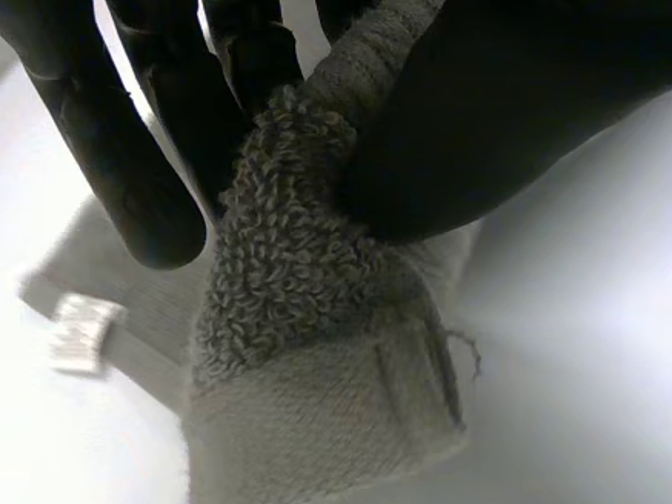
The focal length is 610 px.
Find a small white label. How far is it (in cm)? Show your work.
Position in the image: (82, 321)
Opposite edges: (69, 372), (93, 299)
Span in pixels = √((93 − 69)² + (372 − 299)²) = 77 px
True span ≈ 4.7 cm
Depth = focal length × true span / span in pixels = 610 × 4.7 / 77 = 37.2 cm
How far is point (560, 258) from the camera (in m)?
0.280
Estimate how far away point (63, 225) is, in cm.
42.8
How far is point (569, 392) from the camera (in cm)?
25.3
